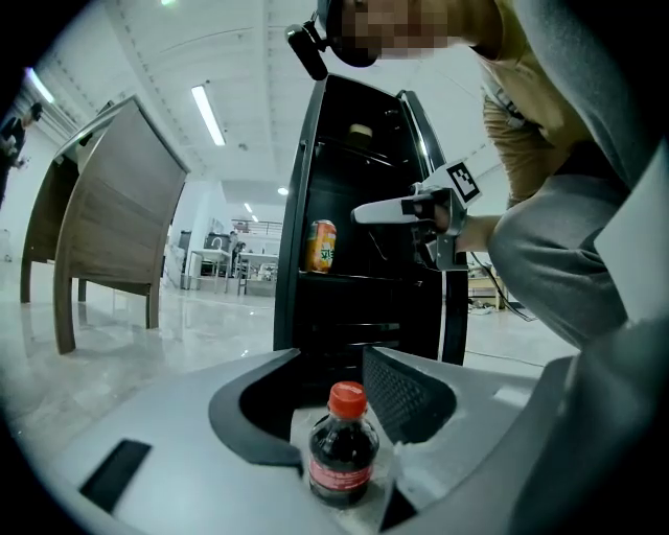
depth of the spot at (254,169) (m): 3.11
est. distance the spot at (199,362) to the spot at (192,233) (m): 3.52
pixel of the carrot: Not in view
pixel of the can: (321,246)
